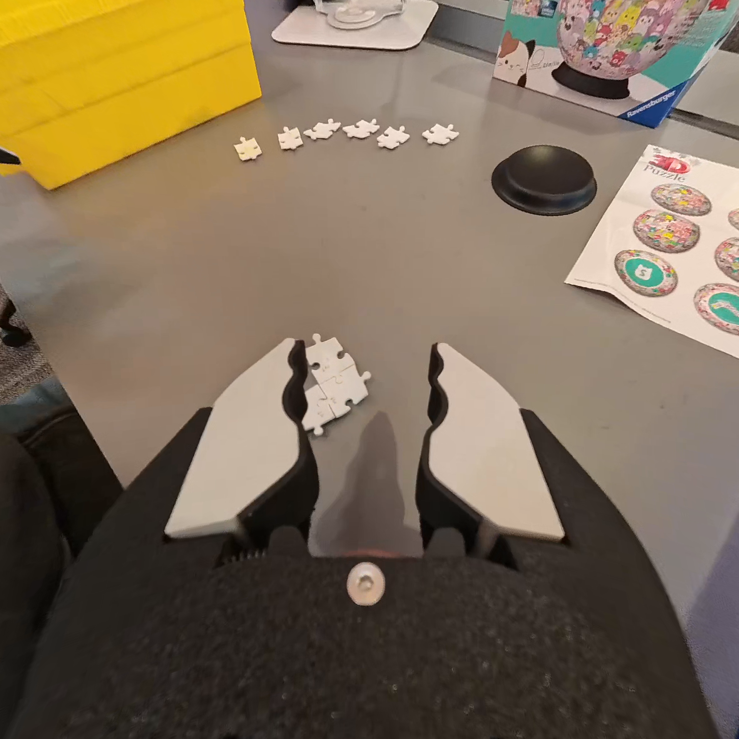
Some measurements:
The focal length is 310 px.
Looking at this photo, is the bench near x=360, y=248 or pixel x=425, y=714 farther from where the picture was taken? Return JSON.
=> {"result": "bench near x=360, y=248"}
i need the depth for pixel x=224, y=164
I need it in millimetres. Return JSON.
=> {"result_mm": 332}
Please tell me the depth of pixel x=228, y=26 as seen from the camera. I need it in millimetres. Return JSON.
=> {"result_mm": 322}
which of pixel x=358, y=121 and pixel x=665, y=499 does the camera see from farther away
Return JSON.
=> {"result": "pixel x=358, y=121"}
